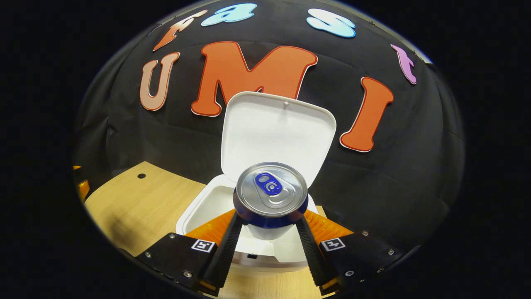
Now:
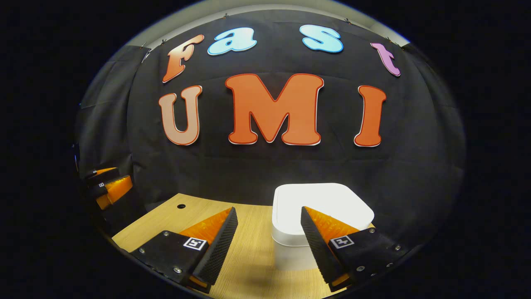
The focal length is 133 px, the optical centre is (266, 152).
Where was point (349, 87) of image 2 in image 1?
[350, 75]
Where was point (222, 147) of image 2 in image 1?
[185, 117]
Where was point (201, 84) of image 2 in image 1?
[180, 51]
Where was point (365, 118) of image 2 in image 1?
[360, 116]
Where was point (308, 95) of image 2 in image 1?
[293, 71]
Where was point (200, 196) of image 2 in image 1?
[162, 167]
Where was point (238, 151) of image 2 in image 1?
[200, 123]
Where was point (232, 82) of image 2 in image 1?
[209, 48]
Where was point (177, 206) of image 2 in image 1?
[138, 175]
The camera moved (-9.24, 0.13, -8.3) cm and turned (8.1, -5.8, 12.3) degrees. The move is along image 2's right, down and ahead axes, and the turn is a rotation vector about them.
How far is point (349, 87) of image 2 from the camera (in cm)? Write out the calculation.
Same point in image 1: (350, 75)
Lens distortion: too large to triangulate
Estimated depth ~ 36.8 cm
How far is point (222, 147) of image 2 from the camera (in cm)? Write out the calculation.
Same point in image 1: (185, 117)
Lens distortion: too large to triangulate
Estimated depth ~ 52.4 cm
